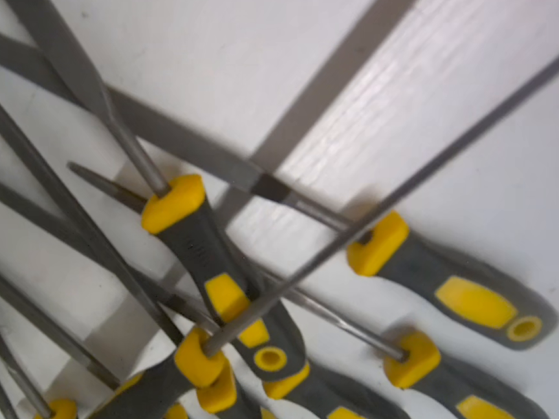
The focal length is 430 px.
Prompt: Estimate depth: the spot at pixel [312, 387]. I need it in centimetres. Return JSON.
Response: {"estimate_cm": 13.7}

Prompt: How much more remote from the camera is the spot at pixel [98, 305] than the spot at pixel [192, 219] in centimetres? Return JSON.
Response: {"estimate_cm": 2.1}

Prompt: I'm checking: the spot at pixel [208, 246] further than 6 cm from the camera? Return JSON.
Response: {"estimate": true}

